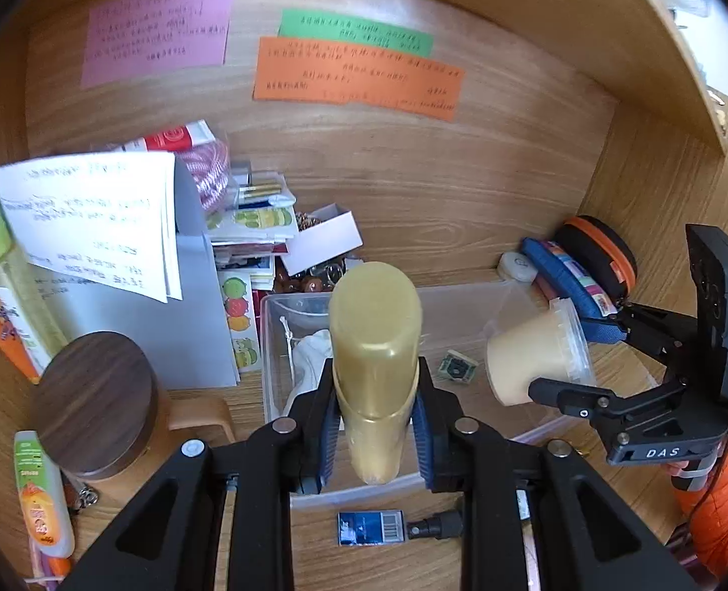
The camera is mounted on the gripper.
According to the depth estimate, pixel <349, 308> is 7.8cm from the camera.
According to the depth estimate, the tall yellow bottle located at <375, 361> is 7.2cm from the camera.
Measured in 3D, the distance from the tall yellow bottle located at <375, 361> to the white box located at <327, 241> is 20.7cm.
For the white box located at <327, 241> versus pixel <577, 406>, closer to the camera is pixel <577, 406>.
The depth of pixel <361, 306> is 7.8cm.
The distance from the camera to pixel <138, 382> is 12.0cm.
